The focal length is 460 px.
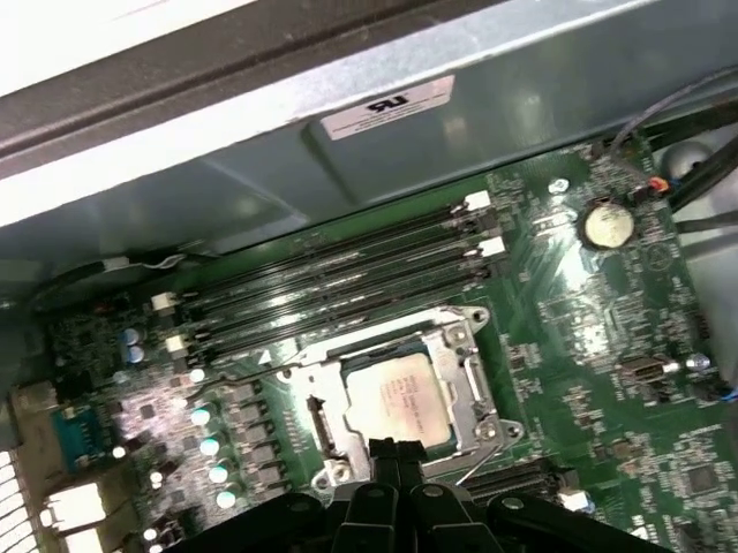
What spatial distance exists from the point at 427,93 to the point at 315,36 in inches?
1.71

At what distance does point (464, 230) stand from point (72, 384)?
0.649 feet

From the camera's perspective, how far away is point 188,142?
6.8cm

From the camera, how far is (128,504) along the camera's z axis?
222 millimetres

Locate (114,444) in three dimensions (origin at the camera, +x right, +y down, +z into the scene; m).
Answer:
(-0.128, 0.082, 0.227)

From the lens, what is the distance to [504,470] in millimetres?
209

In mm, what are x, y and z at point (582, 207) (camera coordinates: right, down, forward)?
(97, -34, 206)

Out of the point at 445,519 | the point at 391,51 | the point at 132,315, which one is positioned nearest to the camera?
the point at 391,51

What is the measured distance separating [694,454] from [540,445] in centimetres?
6.9

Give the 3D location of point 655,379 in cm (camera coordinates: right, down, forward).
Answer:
(12.3, 4.2, 19.3)

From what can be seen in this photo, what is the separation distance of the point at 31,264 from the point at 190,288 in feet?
0.243

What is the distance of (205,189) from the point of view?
0.131 metres

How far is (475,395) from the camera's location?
8.07 inches

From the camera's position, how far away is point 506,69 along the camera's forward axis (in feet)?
0.334

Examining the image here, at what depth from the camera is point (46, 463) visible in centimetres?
20.7

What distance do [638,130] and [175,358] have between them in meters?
0.236

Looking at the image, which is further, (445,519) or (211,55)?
(445,519)

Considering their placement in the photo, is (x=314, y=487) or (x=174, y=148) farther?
(x=314, y=487)

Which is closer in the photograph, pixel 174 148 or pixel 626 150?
pixel 174 148

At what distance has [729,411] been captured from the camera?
0.190 meters

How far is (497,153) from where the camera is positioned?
7.60 inches

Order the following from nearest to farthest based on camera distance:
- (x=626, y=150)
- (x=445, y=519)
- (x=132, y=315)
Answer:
(x=445, y=519), (x=626, y=150), (x=132, y=315)

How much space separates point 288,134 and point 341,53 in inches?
1.39
